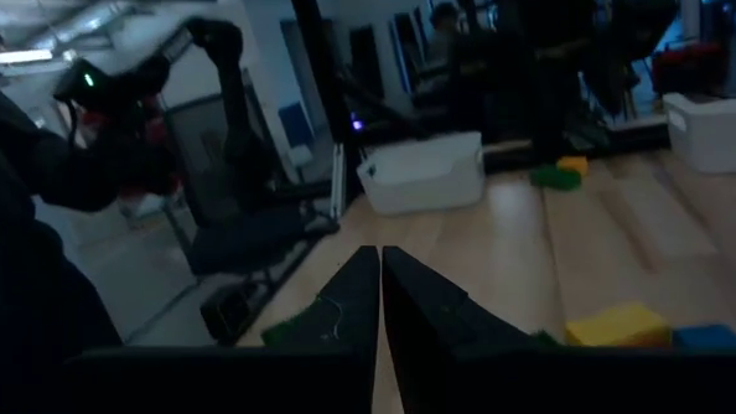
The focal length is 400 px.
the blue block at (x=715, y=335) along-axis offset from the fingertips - 4 inches
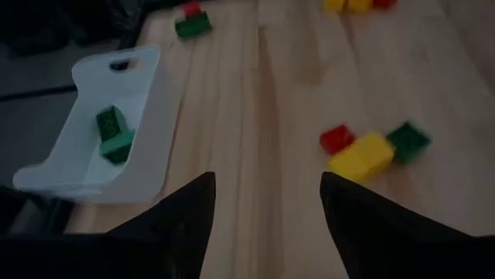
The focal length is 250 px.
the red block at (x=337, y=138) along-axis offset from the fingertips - 7 inches
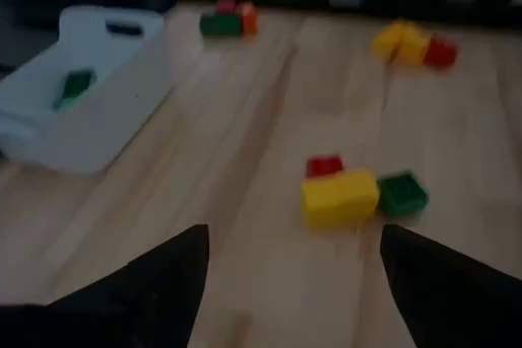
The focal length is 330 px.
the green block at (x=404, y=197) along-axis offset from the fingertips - 6 inches
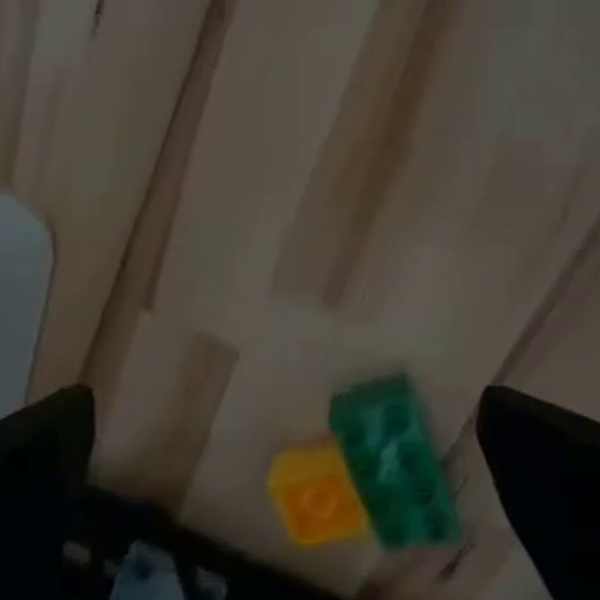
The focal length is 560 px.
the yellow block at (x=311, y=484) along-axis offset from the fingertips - 4 inches
